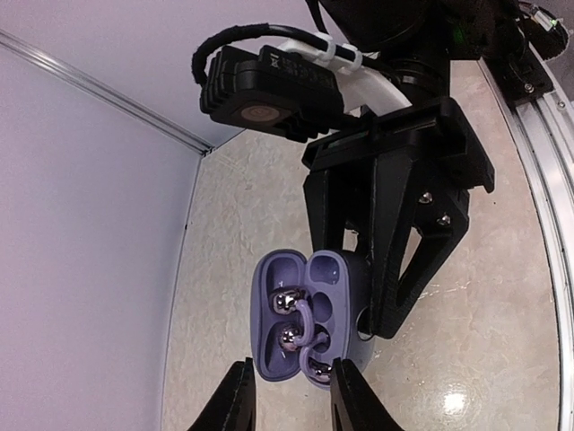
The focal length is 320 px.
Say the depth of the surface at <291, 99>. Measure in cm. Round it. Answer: approximately 11 cm
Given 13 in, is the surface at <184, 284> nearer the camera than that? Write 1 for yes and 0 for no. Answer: 0
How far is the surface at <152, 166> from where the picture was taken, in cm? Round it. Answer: approximately 78 cm
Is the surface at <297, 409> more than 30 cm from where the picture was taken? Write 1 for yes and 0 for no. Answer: 1
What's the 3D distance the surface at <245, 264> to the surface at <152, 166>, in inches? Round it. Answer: approximately 17 in
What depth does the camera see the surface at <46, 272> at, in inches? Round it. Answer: approximately 20 in
